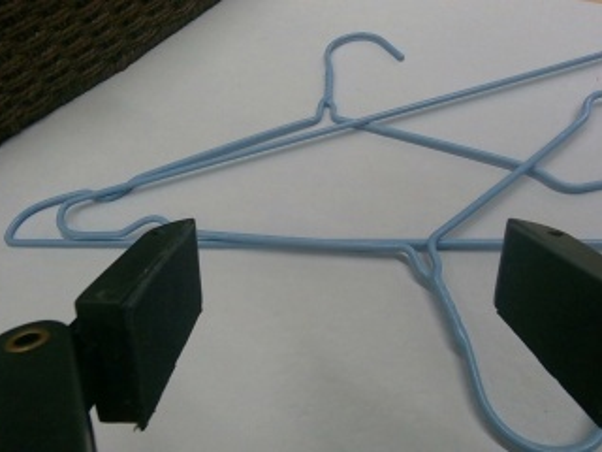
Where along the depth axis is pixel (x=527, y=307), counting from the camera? Approx. 8.9 centimeters.
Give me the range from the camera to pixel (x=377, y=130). Approx. 26.1 centimeters.
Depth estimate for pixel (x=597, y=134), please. Approx. 23.0 centimeters.
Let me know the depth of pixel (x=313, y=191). Approx. 24.2 centimeters.
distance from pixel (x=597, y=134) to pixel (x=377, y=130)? Approx. 12.6 centimeters.
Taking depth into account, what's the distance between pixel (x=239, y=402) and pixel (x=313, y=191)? Approx. 12.1 centimeters.
